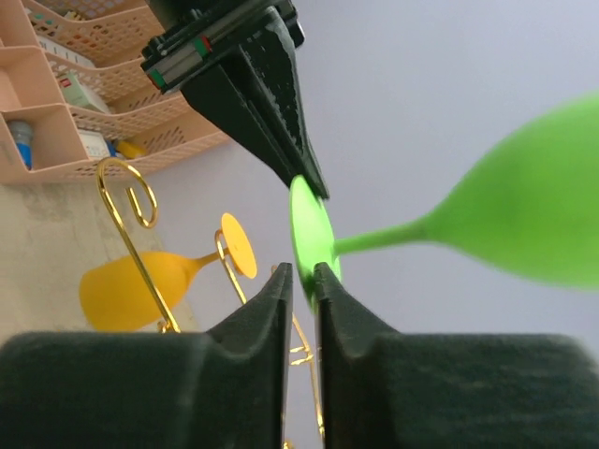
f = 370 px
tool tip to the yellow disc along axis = 15.9 cm
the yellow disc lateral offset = left 7.3 cm
